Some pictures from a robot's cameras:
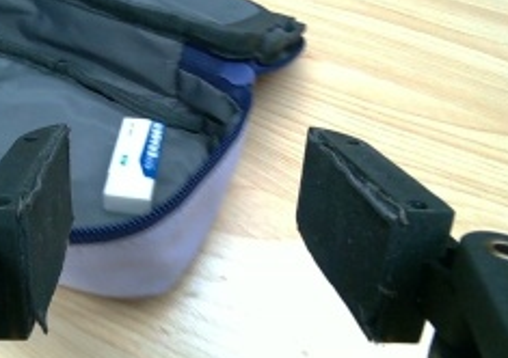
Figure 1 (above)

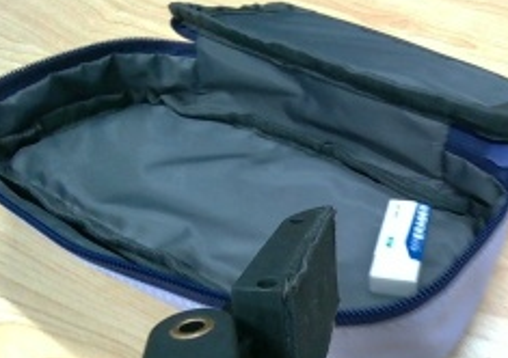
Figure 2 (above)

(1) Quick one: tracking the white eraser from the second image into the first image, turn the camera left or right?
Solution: left
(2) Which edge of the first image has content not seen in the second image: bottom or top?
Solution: bottom
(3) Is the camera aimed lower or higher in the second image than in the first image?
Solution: higher
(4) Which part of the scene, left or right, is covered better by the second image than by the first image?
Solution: left
